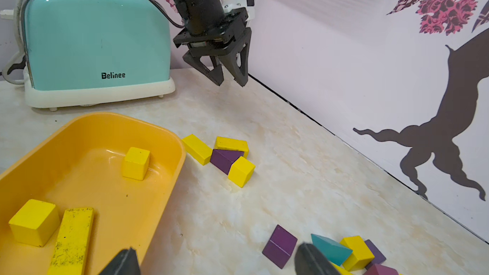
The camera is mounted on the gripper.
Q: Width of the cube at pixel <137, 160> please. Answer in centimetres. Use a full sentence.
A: A grasp on the cube at pixel <137, 160> requires a jaw opening of about 3.5 centimetres.
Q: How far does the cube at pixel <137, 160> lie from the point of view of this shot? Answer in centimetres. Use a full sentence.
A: The distance between the camera and the cube at pixel <137, 160> comes out to 34.0 centimetres.
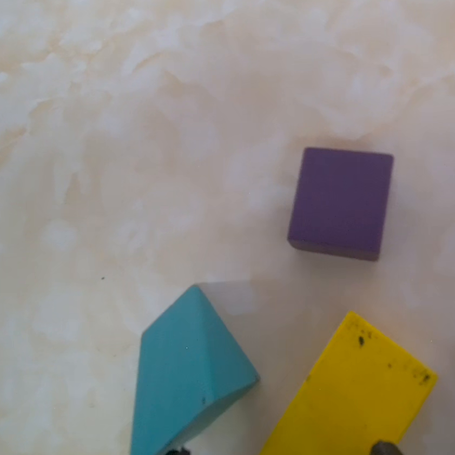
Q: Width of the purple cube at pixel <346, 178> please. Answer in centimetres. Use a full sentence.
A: A grasp on the purple cube at pixel <346, 178> requires a jaw opening of about 2.9 centimetres.
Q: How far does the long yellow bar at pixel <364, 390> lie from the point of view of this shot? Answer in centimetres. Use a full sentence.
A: The distance between the camera and the long yellow bar at pixel <364, 390> comes out to 10.1 centimetres.
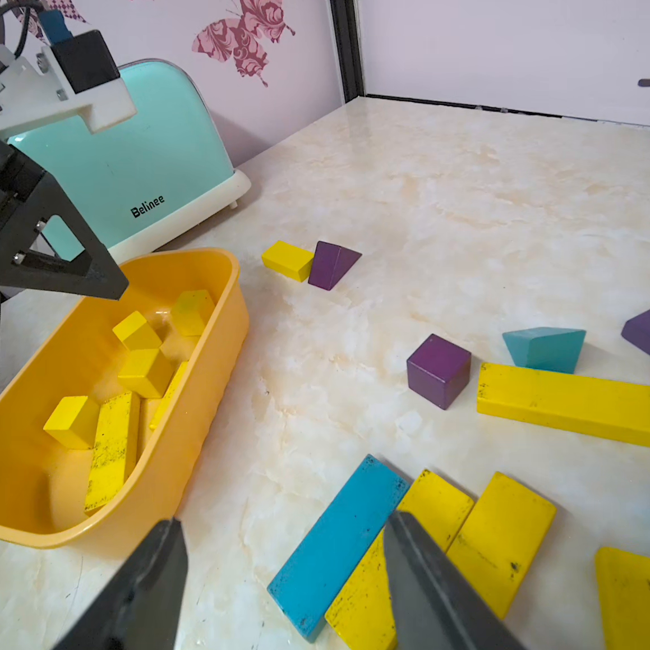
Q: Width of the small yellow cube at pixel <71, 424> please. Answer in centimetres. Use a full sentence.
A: A grasp on the small yellow cube at pixel <71, 424> requires a jaw opening of about 3.8 centimetres.
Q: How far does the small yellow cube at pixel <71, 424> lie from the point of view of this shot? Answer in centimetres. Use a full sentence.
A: The distance between the camera and the small yellow cube at pixel <71, 424> comes out to 29.6 centimetres.
